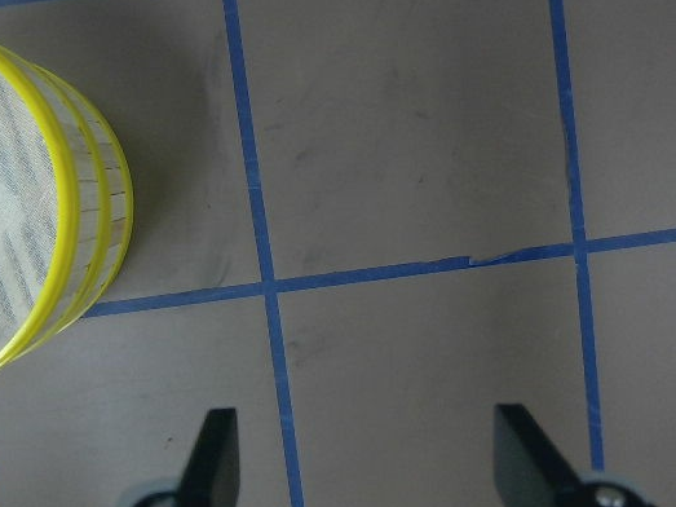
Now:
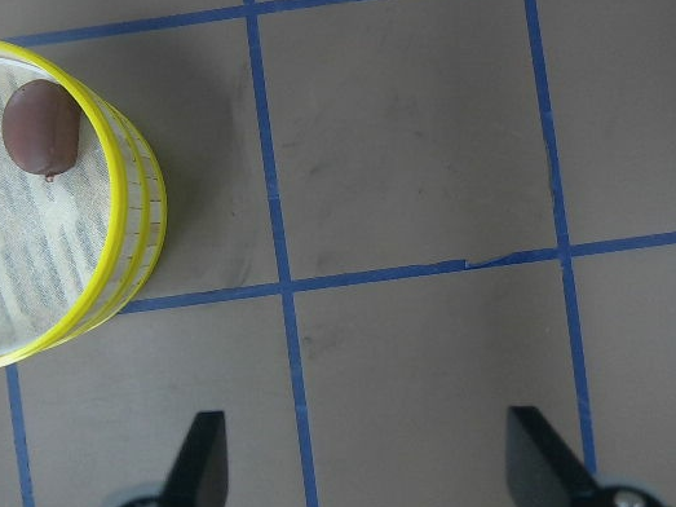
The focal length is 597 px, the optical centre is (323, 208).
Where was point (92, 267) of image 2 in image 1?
[43, 278]
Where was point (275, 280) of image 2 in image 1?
[258, 279]
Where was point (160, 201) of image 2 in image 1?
[125, 192]
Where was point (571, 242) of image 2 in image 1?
[588, 237]
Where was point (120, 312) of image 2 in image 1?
[84, 316]
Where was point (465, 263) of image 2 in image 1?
[469, 260]
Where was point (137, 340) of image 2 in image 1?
[104, 346]
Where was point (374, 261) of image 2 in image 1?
[368, 259]
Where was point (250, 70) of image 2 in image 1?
[225, 39]
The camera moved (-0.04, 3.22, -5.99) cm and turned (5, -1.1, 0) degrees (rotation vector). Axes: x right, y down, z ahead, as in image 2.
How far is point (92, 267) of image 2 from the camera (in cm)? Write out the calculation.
Same point in image 1: (43, 278)
Lens distortion: small
Corrected for the turn = (43, 278) rotated by (-5, 1.1, 0) degrees = (53, 331)
Shift in y = 331 - 267 = 64 px
Pixels from centre = 331 - 208 = 123 px
Depth = (focal length * move down - pixels from centre * move ahead) / shift = (597 * 3.22 - 123 * (-5.99)) / 64 = (1922.34 - (-736.77)) / 64 = 2659.11 / 64 = 41.5 cm
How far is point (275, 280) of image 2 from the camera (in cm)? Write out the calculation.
Same point in image 1: (258, 279)
Lens distortion: small
Corrected for the turn = (258, 279) rotated by (-5, 1.1, 0) degrees = (269, 332)
Shift in y = 332 - 280 = 52 px
Pixels from centre = 332 - 208 = 124 px
Depth = (focal length * move down - pixels from centre * move ahead) / shift = (597 * 3.22 - 124 * (-5.99)) / 52 = (1922.34 - (-742.76)) / 52 = 2665.1 / 52 = 51.3 cm
